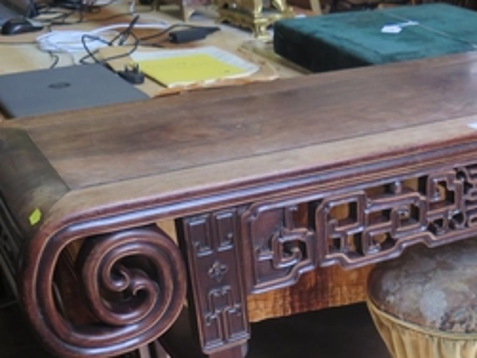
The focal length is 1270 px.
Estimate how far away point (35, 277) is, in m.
1.74
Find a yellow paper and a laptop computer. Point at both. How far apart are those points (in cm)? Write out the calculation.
Yellow paper: pixel (189, 69), depth ≈ 266.3 cm
Laptop computer: pixel (59, 90), depth ≈ 243.6 cm
Gap in the image plane ≈ 23.4 cm
Depth gap = 266.3 − 243.6 = 22.7 cm
Total distance = √(gap in the image plane² + depth gap²) = √(23.4² + 22.7²) = 32.6 cm
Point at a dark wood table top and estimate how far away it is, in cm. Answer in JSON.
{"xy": [314, 130], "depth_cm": 199.0}
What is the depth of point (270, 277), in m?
1.91
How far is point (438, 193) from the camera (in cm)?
199.2
